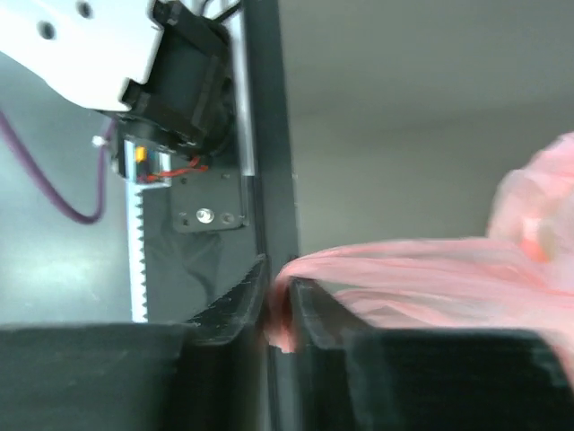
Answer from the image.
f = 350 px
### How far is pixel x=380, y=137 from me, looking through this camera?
324 millimetres

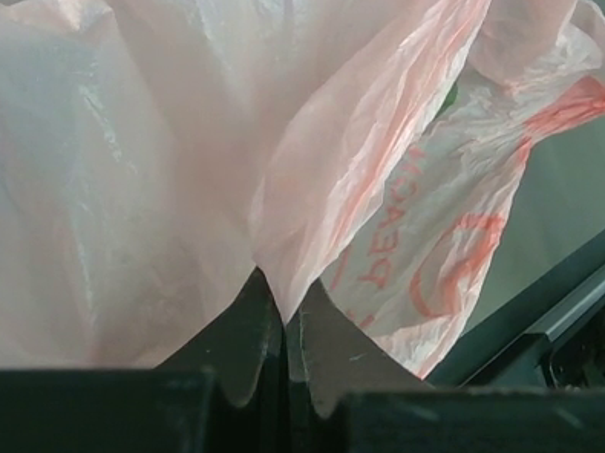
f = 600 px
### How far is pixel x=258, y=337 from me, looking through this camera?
97 millimetres

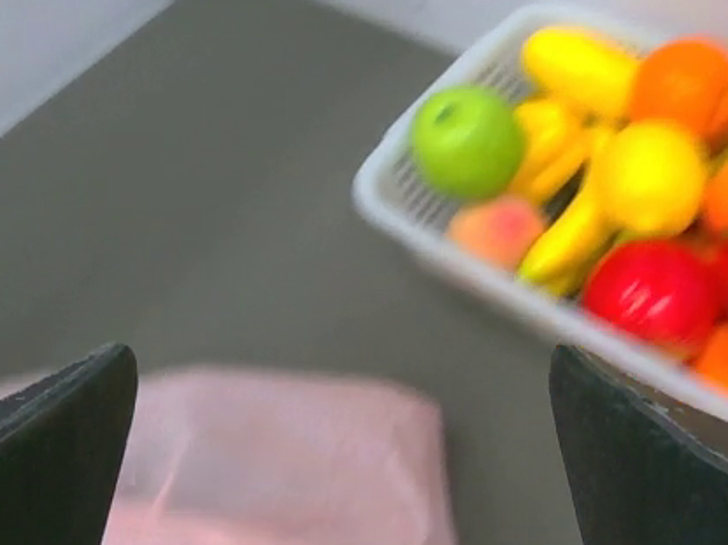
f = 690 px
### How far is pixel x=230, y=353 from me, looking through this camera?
536 millimetres

